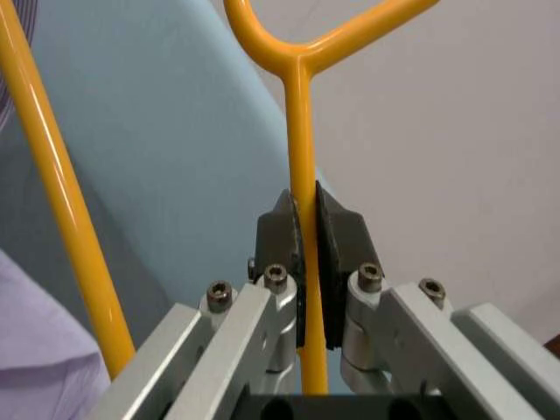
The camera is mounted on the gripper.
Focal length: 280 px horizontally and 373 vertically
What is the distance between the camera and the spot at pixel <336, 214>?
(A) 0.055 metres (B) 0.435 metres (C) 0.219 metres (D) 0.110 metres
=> (D) 0.110 metres
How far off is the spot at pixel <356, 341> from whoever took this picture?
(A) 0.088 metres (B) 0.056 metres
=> (A) 0.088 metres
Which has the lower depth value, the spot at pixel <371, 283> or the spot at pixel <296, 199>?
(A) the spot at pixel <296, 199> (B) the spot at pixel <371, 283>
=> (B) the spot at pixel <371, 283>
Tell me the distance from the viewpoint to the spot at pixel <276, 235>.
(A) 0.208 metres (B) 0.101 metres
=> (B) 0.101 metres
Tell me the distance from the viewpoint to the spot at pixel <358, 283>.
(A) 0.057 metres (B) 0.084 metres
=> (B) 0.084 metres
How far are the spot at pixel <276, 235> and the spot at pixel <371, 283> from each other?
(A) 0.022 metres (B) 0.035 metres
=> (B) 0.035 metres
